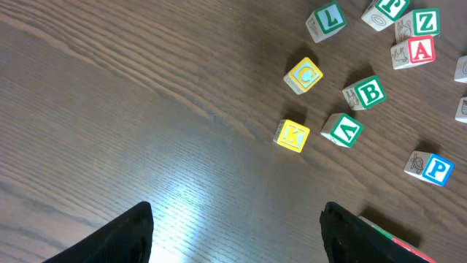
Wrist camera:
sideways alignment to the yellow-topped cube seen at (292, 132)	Right: 6.6 centimetres
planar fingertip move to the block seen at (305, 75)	Right: 8.0 centimetres and up: 1.1 centimetres
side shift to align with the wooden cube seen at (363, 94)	Right: 14.7 centimetres
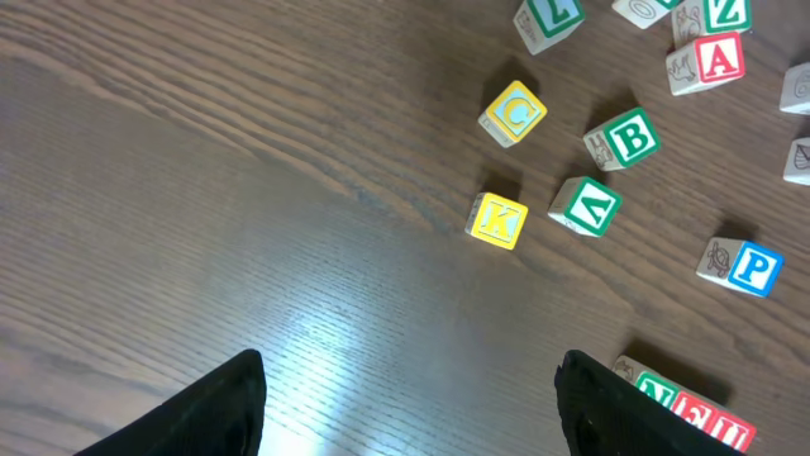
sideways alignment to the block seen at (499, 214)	Right: 6.0 centimetres
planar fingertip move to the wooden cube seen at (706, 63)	Right: 19.3 centimetres and up: 5.2 centimetres
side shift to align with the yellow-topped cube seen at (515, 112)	Right: 7.0 centimetres
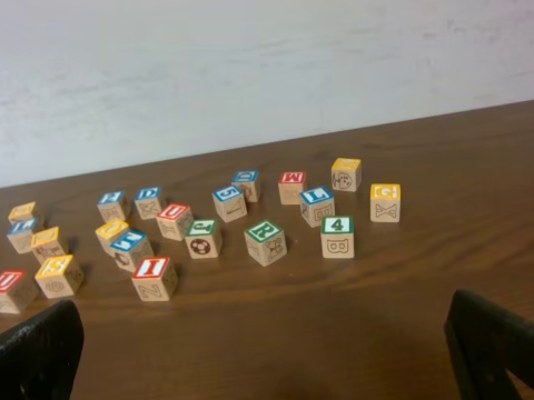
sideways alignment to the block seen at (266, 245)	Right: 0.8 centimetres
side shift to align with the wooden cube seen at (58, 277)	Left: 19.7 centimetres
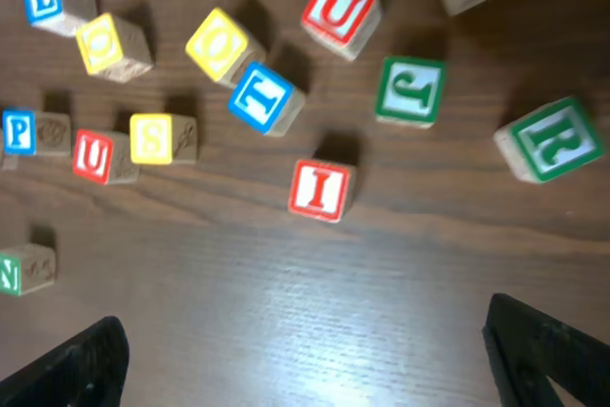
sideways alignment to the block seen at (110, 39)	Left: 11.6 centimetres
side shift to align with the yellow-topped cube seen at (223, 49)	Left: 4.1 centimetres
